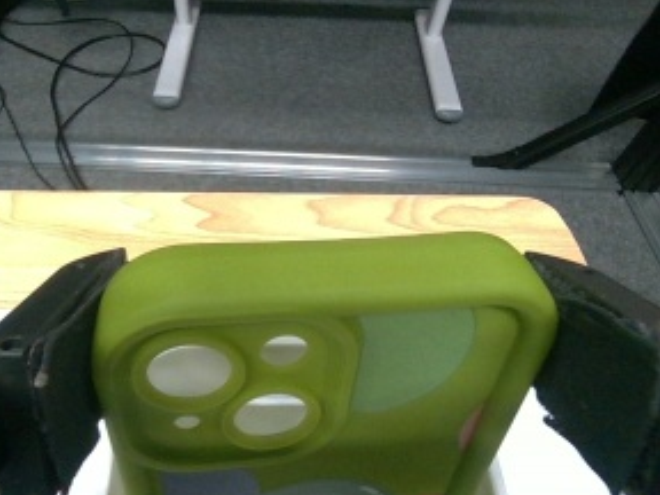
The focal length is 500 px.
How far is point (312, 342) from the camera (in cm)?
7.4
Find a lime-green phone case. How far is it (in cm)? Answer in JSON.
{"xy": [315, 367], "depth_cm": 7.7}
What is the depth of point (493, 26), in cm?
159.3
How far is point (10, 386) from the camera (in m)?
0.064
